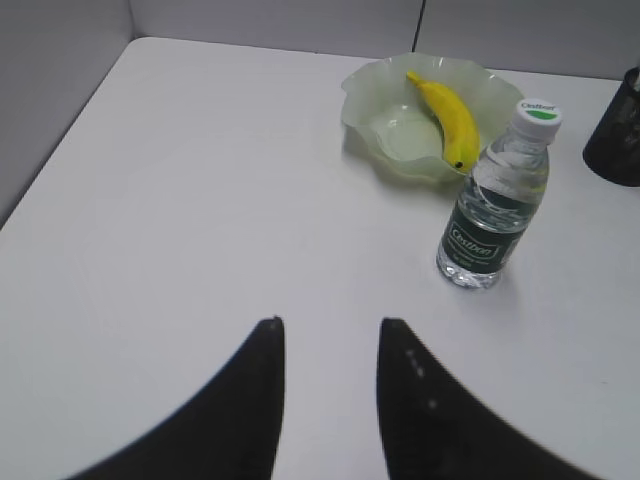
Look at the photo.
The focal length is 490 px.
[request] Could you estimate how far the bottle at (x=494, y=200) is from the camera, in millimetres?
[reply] 364mm
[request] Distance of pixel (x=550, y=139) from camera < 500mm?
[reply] Yep
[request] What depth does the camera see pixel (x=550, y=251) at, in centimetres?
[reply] 47.5cm
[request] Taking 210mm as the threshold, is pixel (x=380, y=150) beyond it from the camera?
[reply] Yep
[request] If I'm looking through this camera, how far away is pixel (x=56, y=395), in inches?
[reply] 13.8in
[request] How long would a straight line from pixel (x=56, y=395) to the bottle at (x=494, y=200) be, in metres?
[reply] 0.344m
